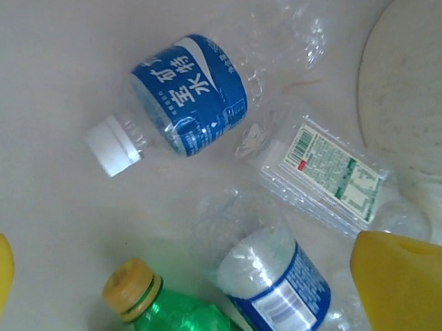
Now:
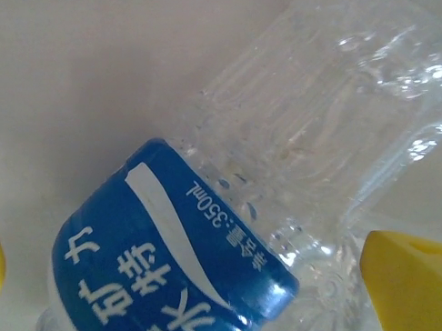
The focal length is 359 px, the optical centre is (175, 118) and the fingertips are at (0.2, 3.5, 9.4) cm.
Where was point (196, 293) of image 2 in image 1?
[203, 76]
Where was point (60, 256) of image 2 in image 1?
[140, 67]
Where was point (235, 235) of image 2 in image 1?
[223, 57]
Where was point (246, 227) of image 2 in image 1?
[227, 56]
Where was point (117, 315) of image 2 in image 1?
[168, 80]
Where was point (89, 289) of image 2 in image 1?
[156, 71]
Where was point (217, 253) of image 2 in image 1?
[214, 60]
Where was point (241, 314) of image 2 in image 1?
[220, 92]
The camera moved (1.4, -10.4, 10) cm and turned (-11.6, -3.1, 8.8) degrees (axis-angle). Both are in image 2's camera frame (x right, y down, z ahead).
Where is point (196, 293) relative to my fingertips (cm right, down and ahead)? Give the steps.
Same point in image 1: (203, 76)
Lens distortion: small
With the camera's turn undone = (203, 76) rotated by (11.6, 3.1, -8.8) degrees = (212, -6)
Shift in y = -6 - 293 = -299 px
Pixels from centre = -6 - 118 = -124 px
Depth = (focal length * move down - pixels from centre * move ahead) / shift = (359 * (-10.4) - (-124) * 10) / (-299) = (-3733.6 - (-1240)) / (-299) = -2493.6 / (-299) = 8.3 cm
Right of the camera = (x - centre x) * depth / focal length = (196 - 175) * 8.3 / 359 = 0.5 cm
Down from the camera = (y - centre y) * depth / focal length = (293 - 118) * 8.3 / 359 = 4.0 cm
From the fingertips = (right, down, depth) - fingertips = (0.5, 4.0, 8.3) - (0.2, 3.5, 9.4) = (0.3, 0.5, -1.1) cm
Between the fingers? yes
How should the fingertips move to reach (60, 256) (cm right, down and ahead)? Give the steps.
Same point in image 1: (140, 67)
Lens distortion: small
With the camera's turn undone = (140, 67) rotated by (11.6, 3.1, -8.8) degrees = (145, -5)
Shift in y = -5 - 256 = -261 px
Pixels from centre = -5 - 118 = -123 px
Depth = (focal length * move down - pixels from centre * move ahead) / shift = (359 * (-10.4) - (-123) * 10) / (-261) = (-3733.6 - (-1230)) / (-261) = -2503.6 / (-261) = 9.6 cm
Right of the camera = (x - centre x) * depth / focal length = (60 - 175) * 9.6 / 359 = -3.1 cm
Down from the camera = (y - centre y) * depth / focal length = (256 - 118) * 9.6 / 359 = 3.7 cm
From the fingertips = (right, down, depth) - fingertips = (-3.1, 3.7, 9.6) - (0.2, 3.5, 9.4) = (-3.3, 0.2, 0.2) cm
Between the fingers? maybe
